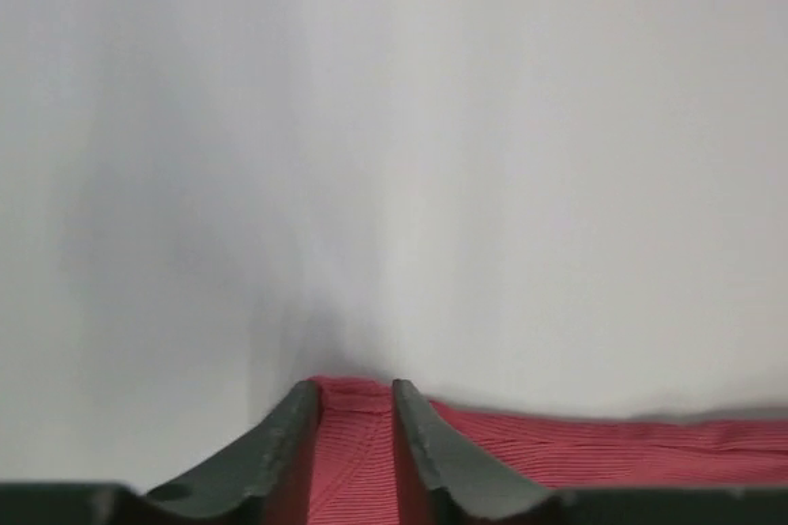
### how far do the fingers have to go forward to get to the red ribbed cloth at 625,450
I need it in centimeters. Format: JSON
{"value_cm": 1.2}

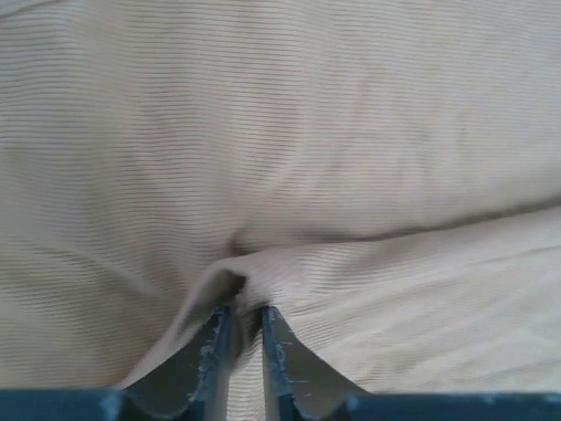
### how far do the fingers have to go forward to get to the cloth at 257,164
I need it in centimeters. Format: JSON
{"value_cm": 4.8}

